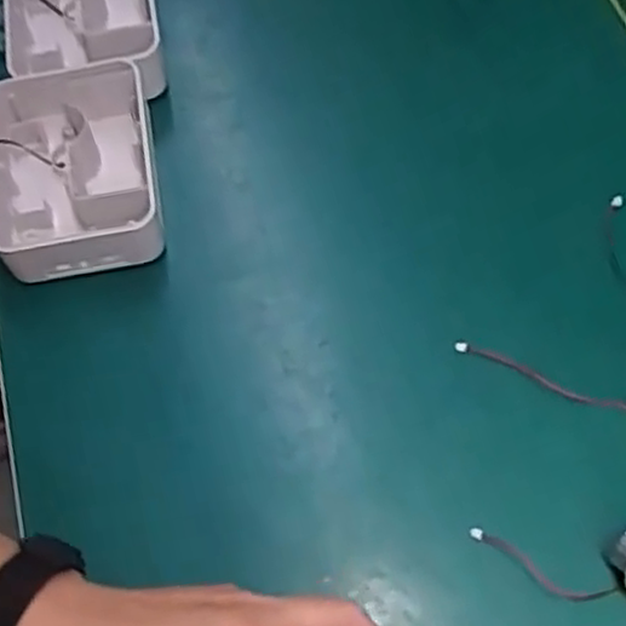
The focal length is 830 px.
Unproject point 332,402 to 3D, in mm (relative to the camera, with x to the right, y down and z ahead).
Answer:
(10, 49, 449)

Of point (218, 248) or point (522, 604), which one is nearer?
point (522, 604)

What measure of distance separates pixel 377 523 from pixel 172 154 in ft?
0.902

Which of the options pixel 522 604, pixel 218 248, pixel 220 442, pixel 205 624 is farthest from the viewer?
pixel 218 248

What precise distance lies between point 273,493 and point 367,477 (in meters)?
0.050

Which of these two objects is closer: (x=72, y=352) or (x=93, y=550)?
(x=93, y=550)

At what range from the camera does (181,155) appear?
1.783 feet

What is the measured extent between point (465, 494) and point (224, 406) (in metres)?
0.136

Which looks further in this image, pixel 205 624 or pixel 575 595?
pixel 575 595

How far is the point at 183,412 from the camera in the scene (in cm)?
46.0

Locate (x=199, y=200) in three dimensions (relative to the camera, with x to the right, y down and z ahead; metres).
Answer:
(-0.072, -0.070, 0.520)

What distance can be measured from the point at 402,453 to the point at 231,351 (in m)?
0.112

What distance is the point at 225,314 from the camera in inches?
19.04

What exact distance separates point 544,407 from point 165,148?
0.288 m

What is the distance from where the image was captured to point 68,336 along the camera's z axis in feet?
1.617

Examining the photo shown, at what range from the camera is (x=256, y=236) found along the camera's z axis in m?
0.501

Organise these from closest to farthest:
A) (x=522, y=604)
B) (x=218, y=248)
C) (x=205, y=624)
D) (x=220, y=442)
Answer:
(x=205, y=624)
(x=522, y=604)
(x=220, y=442)
(x=218, y=248)

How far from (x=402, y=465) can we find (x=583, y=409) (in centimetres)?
9.9

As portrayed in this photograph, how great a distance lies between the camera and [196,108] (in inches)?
21.99

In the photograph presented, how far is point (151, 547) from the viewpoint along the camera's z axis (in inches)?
16.88

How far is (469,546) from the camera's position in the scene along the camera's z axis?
41.4cm

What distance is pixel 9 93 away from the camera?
0.509 meters

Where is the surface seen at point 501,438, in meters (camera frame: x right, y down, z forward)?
(0.097, 0.066, 0.441)
